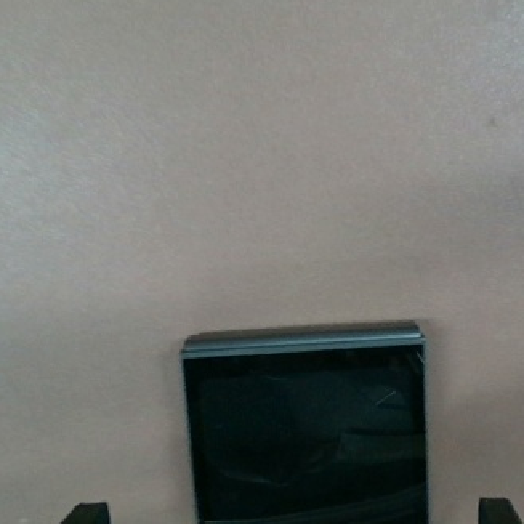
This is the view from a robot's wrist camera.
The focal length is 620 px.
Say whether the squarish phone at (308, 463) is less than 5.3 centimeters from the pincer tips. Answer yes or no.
yes
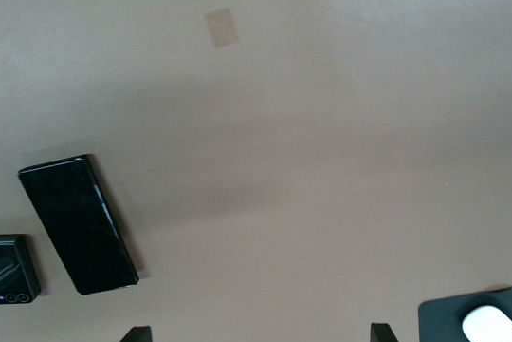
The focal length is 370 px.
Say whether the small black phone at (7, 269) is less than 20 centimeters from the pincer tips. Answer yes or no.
no
